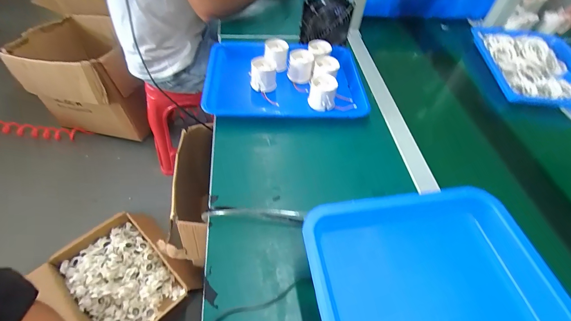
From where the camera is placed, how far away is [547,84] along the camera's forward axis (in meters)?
0.676

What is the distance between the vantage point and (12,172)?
1545mm

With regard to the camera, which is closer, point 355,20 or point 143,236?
point 355,20

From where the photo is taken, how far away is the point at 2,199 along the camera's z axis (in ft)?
5.115

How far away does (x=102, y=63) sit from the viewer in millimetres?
1141

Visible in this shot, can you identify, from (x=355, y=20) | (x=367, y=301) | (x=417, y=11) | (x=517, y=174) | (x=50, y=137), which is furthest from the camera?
(x=50, y=137)

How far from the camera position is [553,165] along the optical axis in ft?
3.136

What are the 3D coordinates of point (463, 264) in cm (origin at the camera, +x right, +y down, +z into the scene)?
(22.7, 13.3, 36.6)

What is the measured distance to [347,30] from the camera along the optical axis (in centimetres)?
73.5

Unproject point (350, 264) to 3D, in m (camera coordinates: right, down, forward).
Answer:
(0.086, 0.139, 0.381)

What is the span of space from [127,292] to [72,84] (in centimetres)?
82.0

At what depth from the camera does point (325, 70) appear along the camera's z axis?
617mm

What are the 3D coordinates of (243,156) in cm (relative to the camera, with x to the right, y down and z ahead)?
(-9.1, -0.9, 62.3)

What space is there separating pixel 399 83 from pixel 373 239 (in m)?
1.152

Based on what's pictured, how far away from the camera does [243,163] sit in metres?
0.633

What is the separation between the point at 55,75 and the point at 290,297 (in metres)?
1.266

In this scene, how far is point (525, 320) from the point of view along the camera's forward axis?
33.6cm

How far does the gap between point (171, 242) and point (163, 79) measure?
0.532m

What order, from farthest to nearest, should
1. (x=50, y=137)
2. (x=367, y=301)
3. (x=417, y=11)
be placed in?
(x=50, y=137)
(x=417, y=11)
(x=367, y=301)

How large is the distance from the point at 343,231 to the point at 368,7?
2.298 feet

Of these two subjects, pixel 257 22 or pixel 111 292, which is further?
pixel 111 292

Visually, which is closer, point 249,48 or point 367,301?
point 367,301

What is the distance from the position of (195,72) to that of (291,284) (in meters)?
0.785
